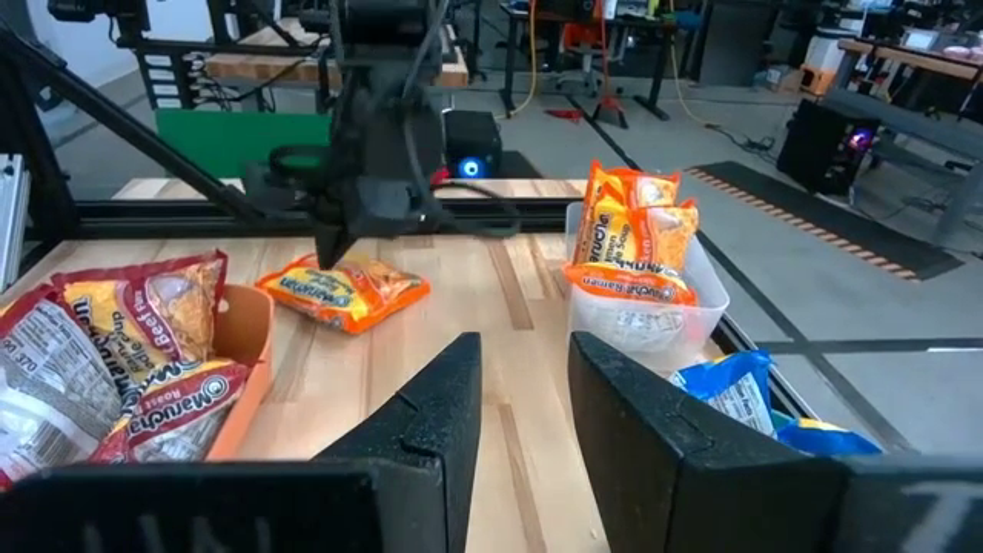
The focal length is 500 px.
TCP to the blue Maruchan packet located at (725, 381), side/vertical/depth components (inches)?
5.0 to the right, 4.1 down, 6.0 forward

